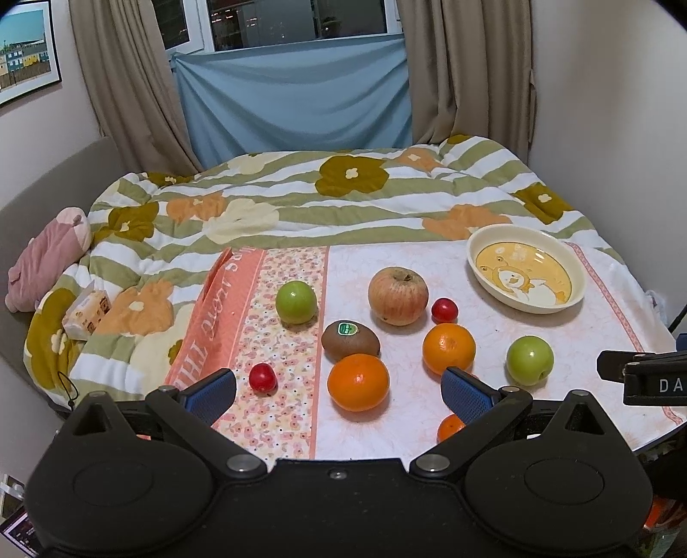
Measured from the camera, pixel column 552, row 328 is 36.1 centimetres away.
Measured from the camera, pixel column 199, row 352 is 34.9 centimetres away.
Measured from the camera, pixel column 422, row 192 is 94.7 centimetres away.
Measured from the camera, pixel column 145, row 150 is 129.5 centimetres away.
